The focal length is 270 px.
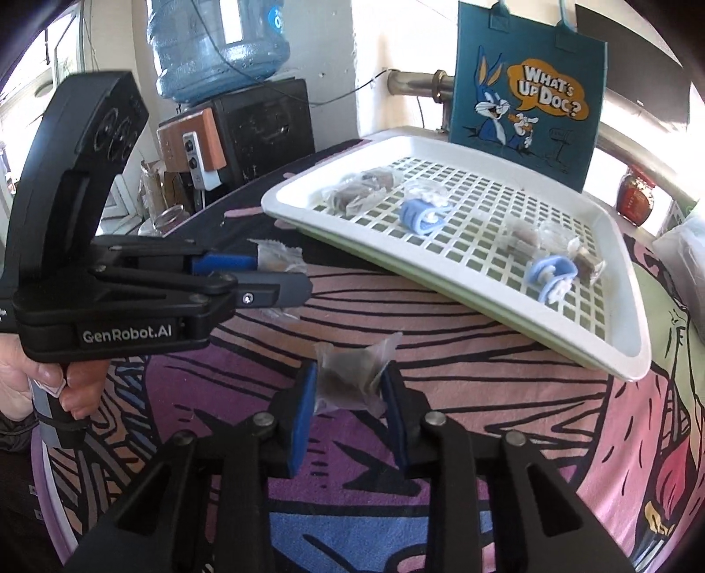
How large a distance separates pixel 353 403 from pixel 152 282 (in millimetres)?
101

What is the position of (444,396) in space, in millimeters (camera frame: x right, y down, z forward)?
(49, 51, 126)

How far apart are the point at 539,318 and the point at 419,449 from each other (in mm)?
90

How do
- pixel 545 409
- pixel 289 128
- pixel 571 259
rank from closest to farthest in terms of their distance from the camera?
1. pixel 545 409
2. pixel 571 259
3. pixel 289 128

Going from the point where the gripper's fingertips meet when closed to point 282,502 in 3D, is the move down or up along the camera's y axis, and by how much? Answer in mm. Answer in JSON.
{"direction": "down", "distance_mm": 56}

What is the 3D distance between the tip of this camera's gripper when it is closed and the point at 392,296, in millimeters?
64

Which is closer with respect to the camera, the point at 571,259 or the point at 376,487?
the point at 376,487

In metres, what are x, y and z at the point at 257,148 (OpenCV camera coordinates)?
(-0.153, -0.250, 0.386)

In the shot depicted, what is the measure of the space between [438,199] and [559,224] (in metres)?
0.156

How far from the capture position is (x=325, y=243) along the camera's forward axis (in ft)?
0.707

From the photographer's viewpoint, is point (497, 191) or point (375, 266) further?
point (497, 191)

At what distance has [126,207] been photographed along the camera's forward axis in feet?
4.213

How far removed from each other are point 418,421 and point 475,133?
0.470m

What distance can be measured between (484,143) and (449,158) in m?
0.145

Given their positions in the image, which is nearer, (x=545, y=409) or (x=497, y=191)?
(x=545, y=409)

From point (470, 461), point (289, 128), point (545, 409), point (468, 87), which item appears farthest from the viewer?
point (289, 128)

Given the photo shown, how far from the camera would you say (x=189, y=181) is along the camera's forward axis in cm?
41.8

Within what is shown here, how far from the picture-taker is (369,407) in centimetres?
11.6

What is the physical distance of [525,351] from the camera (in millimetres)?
138

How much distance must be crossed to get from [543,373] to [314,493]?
140 mm

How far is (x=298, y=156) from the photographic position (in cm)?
47.5

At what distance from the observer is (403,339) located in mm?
152

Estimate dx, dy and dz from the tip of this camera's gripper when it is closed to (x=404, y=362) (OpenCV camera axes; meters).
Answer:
(0.029, -0.001, 0.013)

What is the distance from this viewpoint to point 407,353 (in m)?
0.145

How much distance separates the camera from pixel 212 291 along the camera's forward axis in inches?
3.83

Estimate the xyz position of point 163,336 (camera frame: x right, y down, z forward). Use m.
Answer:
(-0.062, 0.013, 0.074)

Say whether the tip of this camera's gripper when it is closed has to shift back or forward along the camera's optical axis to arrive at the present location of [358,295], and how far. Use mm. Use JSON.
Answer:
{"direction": "forward", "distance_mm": 47}
